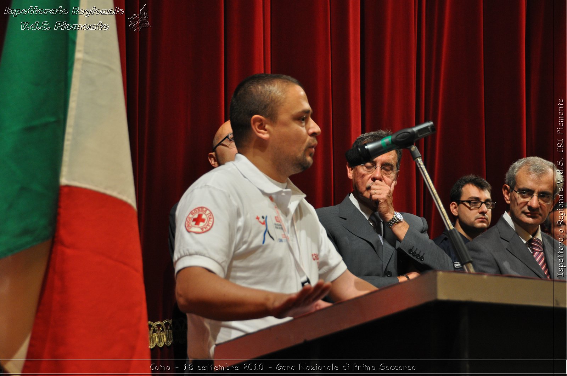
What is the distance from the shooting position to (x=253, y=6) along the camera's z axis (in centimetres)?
279

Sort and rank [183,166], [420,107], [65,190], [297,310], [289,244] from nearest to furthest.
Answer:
[297,310] < [65,190] < [289,244] < [183,166] < [420,107]

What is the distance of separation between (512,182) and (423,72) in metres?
0.91

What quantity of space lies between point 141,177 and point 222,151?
361 mm

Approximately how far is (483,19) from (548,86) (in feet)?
2.04

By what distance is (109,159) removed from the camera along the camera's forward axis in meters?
1.44

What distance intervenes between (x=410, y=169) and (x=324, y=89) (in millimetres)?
733

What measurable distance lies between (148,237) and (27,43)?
3.94 ft

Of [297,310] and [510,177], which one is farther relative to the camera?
[510,177]

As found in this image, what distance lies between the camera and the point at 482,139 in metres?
3.64

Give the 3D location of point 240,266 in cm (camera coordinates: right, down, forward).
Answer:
(-11, 21, 153)

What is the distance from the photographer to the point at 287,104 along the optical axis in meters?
1.75

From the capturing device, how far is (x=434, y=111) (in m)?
3.55

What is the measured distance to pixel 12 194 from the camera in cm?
133

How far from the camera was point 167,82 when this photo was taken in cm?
254

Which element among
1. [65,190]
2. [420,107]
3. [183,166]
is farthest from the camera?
[420,107]

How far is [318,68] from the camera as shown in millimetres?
3000

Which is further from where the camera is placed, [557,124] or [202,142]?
[557,124]

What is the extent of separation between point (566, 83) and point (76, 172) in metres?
3.45

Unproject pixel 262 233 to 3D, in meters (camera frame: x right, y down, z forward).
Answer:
(-0.06, 0.12, 1.56)

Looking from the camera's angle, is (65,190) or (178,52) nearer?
(65,190)

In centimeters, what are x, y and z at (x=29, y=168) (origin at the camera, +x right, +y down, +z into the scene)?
(-59, -5, 135)

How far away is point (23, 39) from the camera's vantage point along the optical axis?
141cm
